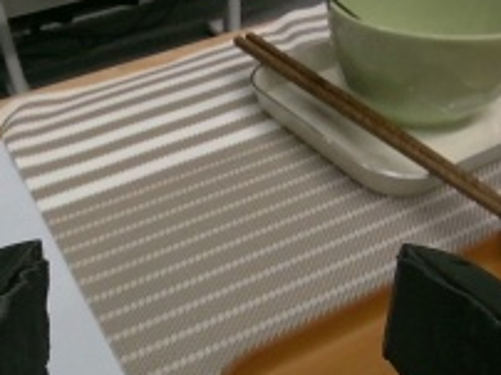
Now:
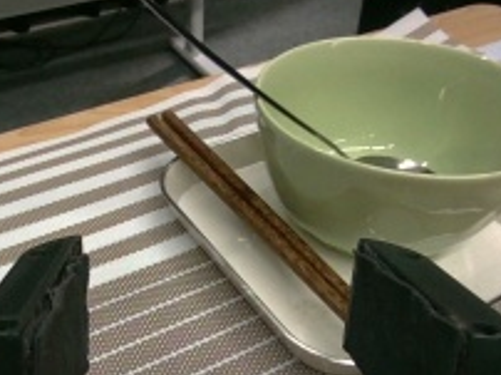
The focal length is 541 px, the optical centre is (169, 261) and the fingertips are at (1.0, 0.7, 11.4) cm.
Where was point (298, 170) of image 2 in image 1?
[363, 51]
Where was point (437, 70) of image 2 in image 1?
out of view
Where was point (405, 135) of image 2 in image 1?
[446, 25]
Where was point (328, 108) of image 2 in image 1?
[384, 13]
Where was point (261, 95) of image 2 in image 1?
[332, 0]
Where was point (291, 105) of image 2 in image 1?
[355, 9]
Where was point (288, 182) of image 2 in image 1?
[355, 67]
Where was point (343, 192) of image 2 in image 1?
[399, 60]
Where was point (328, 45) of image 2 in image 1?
out of view
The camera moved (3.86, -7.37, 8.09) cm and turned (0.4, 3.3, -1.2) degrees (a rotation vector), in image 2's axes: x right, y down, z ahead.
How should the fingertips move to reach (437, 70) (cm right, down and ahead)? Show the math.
Same point in image 1: out of view, so can't triangulate
Depth ≈ 26.0 cm
Right of the camera ≈ 13.1 cm
Down from the camera ≈ -9.3 cm
From the fingertips = (right, down, depth) − fingertips = (13.1, -9.3, 26.0) − (1.0, 0.7, 11.4) = (12.1, -10.0, 14.6) cm
Would closing now pinch that exact spot? no
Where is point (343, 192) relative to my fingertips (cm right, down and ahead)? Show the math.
Same point in image 1: (399, 60)
Lens distortion: small
With the camera's turn undone = (399, 60) rotated by (-0.4, -3.3, 1.2) degrees = (367, 73)
Shift in y = 73 − 192 = -119 px
Pixels from centre = 73 − 261 = -188 px
Depth = (focal length × move down − pixels from centre × move ahead) ÷ shift = (541 × (-7.37) − (-188) × 8.09) ÷ (-119) = (-3987.17 − (-1520.92)) ÷ (-119) = -2466.25 ÷ (-119) = 20.7 cm
Right of the camera = (x − centre x) × depth ÷ focal length = (343 − 169) × 20.7 ÷ 541 = 6.7 cm
Down from the camera = (y − centre y) × depth ÷ focal length = (192 − 261) × 20.7 ÷ 541 = -2.6 cm
From the fingertips = (right, down, depth) − fingertips = (6.7, -2.6, 20.7) − (1.0, 0.7, 11.4) = (5.7, -3.3, 9.3) cm
Would closing now pinch that exact spot? no
